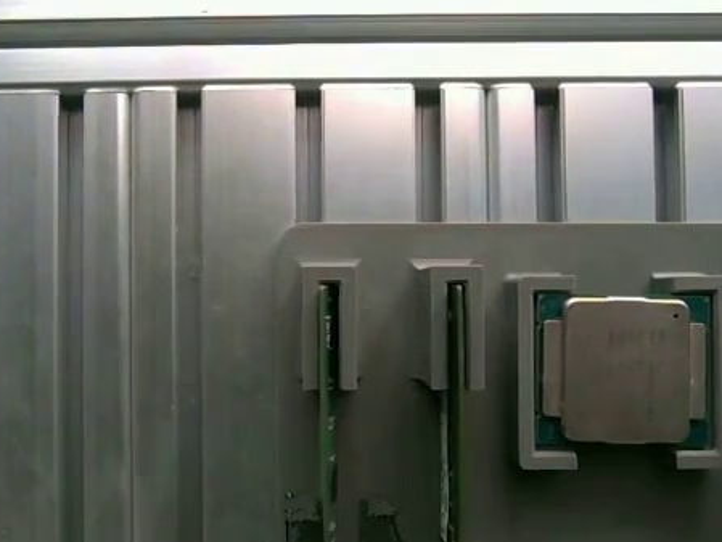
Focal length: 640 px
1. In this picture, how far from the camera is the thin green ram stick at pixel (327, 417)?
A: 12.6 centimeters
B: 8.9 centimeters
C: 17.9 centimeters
C
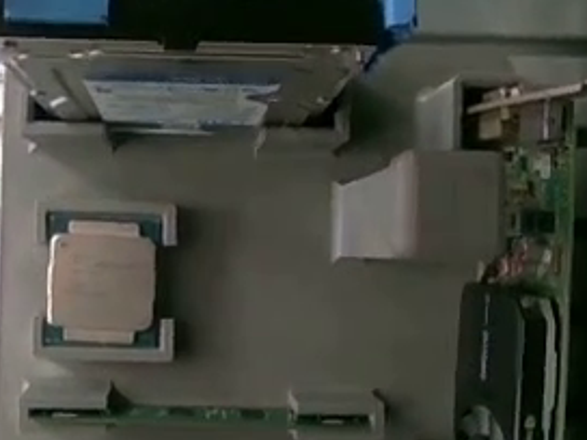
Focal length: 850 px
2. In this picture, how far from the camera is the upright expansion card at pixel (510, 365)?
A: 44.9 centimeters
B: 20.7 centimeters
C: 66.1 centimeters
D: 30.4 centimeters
D
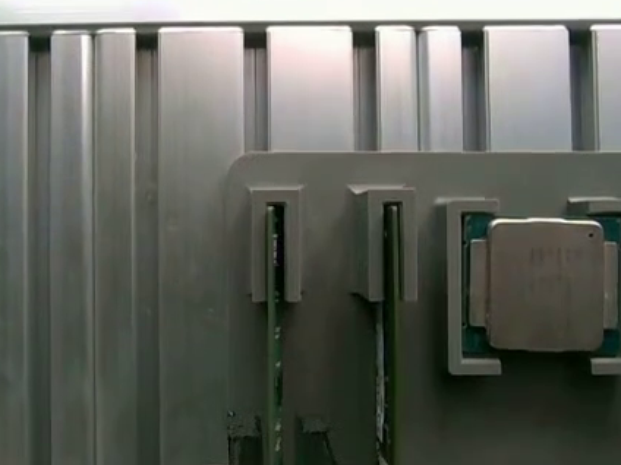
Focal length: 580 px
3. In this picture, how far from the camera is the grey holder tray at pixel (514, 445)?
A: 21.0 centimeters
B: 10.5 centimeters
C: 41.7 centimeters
A
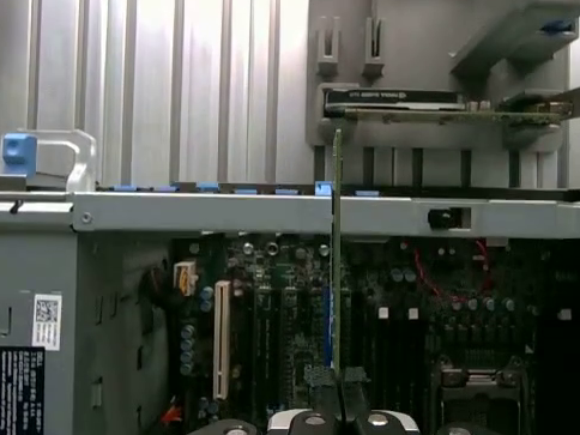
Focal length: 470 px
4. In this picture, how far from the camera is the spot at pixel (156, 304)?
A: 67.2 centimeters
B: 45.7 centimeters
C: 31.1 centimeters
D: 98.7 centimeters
C
